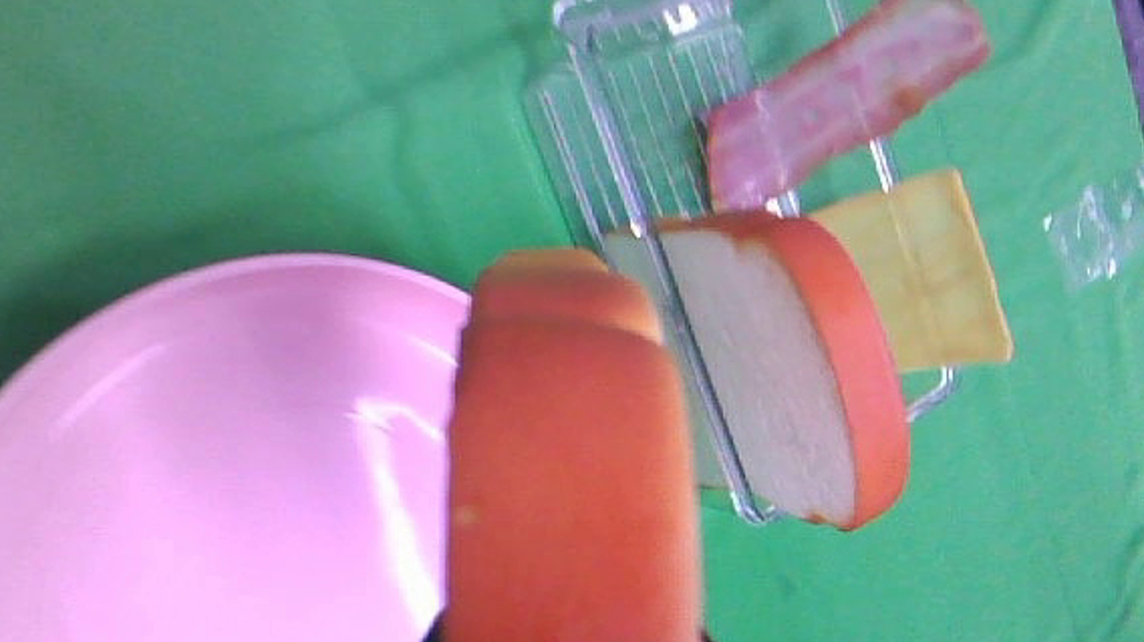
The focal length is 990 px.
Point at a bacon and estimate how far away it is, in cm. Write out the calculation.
Position in the image: (867, 81)
Edges: (809, 54), (867, 142)
Size in pixels = sqrt((867 - 809)^2 + (142 - 54)^2) = 105 px
Actual size ≈ 4.2 cm
Distance = focal length * actual size / size in pixels = 990 * 4.2 / 105 = 39.6 cm
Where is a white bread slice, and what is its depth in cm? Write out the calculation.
Position in the image: (790, 333)
Edges: (744, 211), (861, 524)
Size in pixels = sqrt((861 - 744)^2 + (524 - 211)^2) = 334 px
Actual size ≈ 9.6 cm
Distance = focal length * actual size / size in pixels = 990 * 9.6 / 334 = 28.5 cm
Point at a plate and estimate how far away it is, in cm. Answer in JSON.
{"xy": [182, 530], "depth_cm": 26.7}
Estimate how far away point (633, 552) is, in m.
0.072
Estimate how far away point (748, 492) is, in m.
0.346
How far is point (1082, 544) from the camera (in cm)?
54.7
